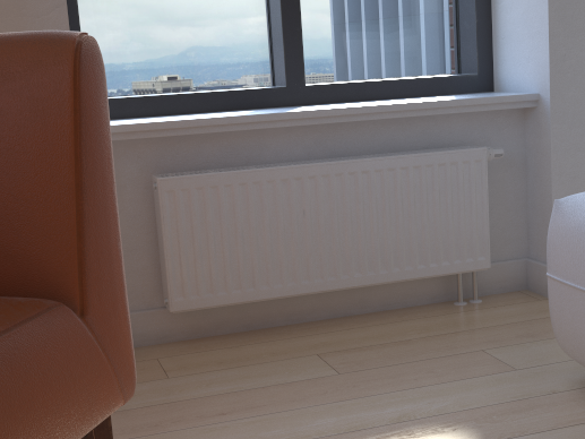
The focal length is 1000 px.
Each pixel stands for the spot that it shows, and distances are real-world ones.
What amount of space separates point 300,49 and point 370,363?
3.33ft

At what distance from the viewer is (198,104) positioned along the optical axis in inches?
114

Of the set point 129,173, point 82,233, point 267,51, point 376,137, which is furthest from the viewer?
point 267,51

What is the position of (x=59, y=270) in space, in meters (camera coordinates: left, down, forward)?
(0.31, 0.07, 1.35)

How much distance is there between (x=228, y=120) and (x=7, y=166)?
1.31 metres

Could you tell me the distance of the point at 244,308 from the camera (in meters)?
2.80

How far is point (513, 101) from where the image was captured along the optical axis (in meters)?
2.86

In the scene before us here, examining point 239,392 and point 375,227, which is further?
point 375,227

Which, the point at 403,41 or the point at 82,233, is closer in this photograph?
the point at 82,233

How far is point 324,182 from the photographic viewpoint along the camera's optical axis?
2.72m

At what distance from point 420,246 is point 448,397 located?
0.75 meters

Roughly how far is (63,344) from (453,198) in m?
1.73

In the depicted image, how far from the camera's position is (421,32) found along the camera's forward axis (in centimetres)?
319

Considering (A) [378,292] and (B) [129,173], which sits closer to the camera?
(B) [129,173]

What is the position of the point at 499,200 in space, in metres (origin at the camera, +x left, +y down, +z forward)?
(-0.62, -0.06, 2.99)

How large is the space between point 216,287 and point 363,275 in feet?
1.36

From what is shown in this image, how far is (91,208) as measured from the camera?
1.38 m

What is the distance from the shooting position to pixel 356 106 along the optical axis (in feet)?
8.97

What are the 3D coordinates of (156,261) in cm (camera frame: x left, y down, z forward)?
(36, 11, 273)

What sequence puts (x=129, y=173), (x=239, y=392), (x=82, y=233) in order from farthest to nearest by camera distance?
(x=129, y=173) > (x=239, y=392) > (x=82, y=233)

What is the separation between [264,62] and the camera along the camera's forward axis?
306 cm

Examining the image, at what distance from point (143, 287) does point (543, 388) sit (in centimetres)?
112

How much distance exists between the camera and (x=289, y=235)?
8.89 feet
